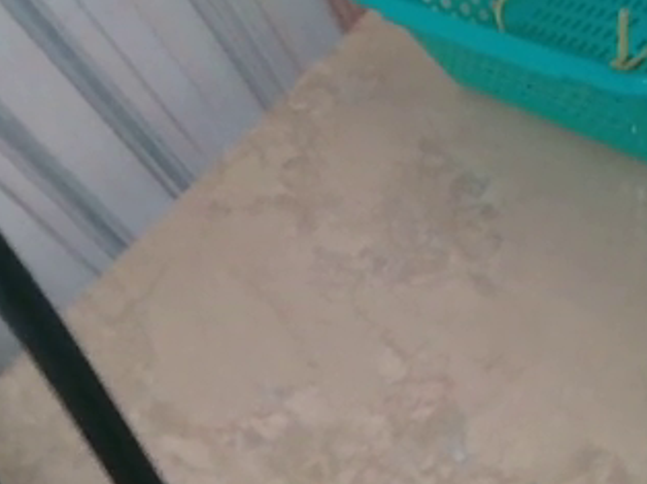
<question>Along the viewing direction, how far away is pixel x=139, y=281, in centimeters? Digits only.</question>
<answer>61.0</answer>
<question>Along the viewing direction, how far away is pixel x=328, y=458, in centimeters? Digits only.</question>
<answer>44.5</answer>
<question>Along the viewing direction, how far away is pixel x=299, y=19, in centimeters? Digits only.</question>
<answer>73.5</answer>
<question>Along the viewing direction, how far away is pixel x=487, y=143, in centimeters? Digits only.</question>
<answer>53.6</answer>
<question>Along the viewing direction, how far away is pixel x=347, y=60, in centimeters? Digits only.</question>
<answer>66.0</answer>
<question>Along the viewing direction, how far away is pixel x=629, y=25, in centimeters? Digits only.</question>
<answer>53.0</answer>
